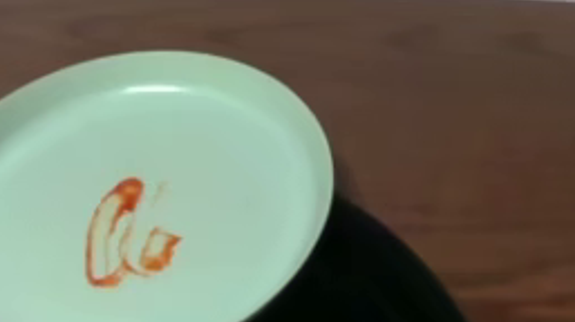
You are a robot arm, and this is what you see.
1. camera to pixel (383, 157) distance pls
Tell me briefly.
Pixel (383, 157) appears at a camera distance of 16.2 inches.
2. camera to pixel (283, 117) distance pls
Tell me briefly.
Pixel (283, 117) appears at a camera distance of 14.5 inches.
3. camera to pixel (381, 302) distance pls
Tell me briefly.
Pixel (381, 302) appears at a camera distance of 12.4 inches.
